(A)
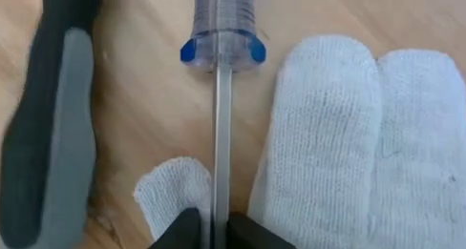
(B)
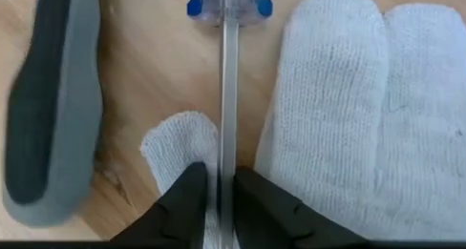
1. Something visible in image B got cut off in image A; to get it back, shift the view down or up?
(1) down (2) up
1
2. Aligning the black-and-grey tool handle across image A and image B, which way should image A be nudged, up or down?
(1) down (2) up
2
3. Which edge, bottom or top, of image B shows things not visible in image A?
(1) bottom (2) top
1
